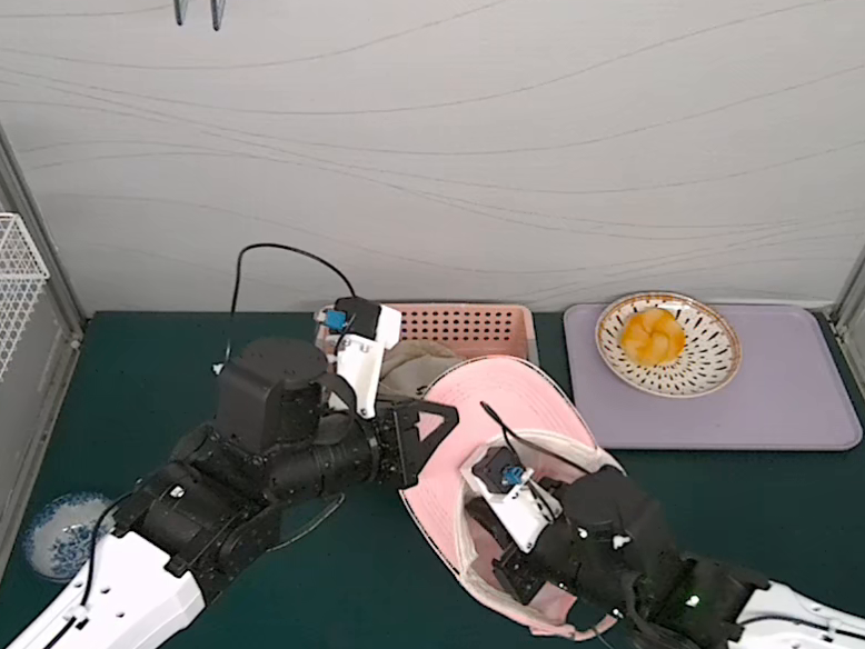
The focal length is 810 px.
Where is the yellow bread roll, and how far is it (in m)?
(653, 336), 1.167 m
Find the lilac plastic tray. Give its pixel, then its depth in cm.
(789, 388), 113.5 cm
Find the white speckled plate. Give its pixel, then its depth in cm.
(708, 362), 116.4 cm
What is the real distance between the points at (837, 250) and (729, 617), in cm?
81.0
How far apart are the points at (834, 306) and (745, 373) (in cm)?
26.0
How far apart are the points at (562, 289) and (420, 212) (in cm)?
25.1
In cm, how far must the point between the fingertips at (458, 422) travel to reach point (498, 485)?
7.1
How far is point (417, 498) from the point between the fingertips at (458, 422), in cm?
7.6
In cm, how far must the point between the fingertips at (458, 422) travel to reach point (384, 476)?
10.1
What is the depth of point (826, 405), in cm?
114.2
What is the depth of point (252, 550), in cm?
52.9
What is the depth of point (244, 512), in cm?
51.4
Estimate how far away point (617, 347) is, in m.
1.182
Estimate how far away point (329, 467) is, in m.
0.590
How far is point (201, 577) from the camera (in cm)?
48.9
